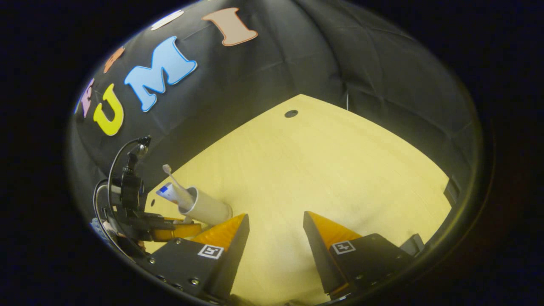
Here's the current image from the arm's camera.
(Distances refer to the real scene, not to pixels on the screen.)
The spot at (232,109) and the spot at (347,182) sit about 556 mm from each other.
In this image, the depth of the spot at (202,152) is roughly 614 mm.
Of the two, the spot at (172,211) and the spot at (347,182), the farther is the spot at (172,211).
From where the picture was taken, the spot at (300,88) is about 598 mm away.
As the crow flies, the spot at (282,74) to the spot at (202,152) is 575 mm.
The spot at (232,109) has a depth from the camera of 566 mm.
